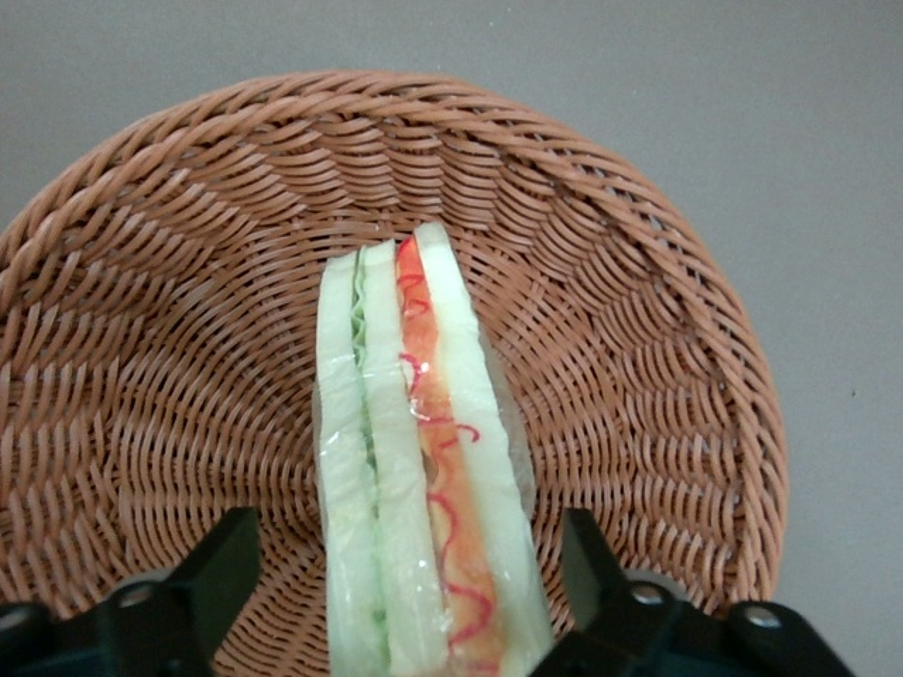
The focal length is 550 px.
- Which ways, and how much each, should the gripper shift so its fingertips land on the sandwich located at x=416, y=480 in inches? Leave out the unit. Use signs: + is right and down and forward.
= +0.1, -1.0, -1.1
